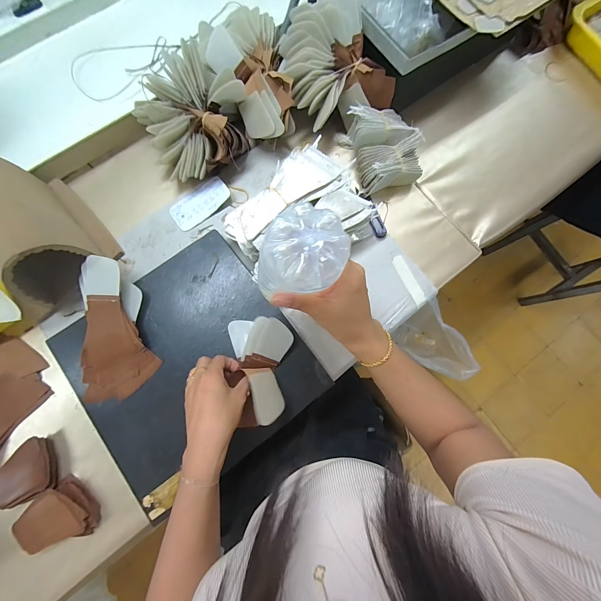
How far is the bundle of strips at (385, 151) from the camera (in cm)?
46.6
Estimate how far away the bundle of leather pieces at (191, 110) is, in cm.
43.8
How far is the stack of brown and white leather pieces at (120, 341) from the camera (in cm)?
39.8
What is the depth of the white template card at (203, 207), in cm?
47.5
